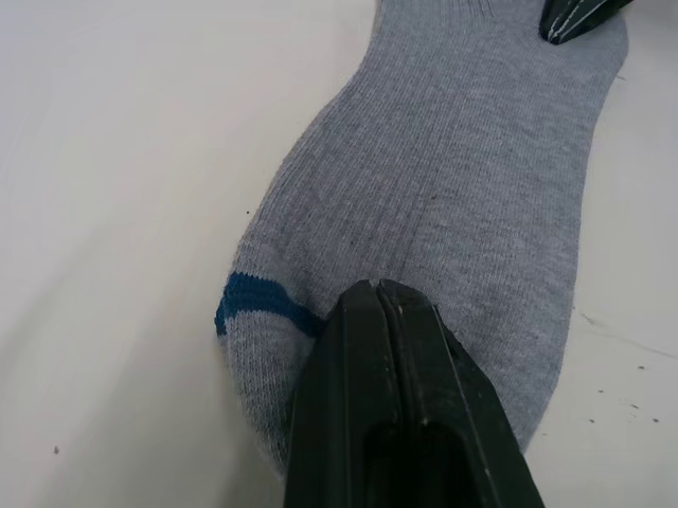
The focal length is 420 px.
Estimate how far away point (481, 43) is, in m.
0.133
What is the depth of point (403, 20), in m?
0.137
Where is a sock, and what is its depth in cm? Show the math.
Position in the image: (434, 180)
Endpoints: (261, 205), (575, 270)
Apparent span = √((575 − 261)² + (270 − 205)²) = 321 px
True span ≈ 7.8 cm
Depth = focal length × true span ÷ apparent span = 420 × 7.8 ÷ 321 = 10.2 cm
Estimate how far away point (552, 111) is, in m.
0.121
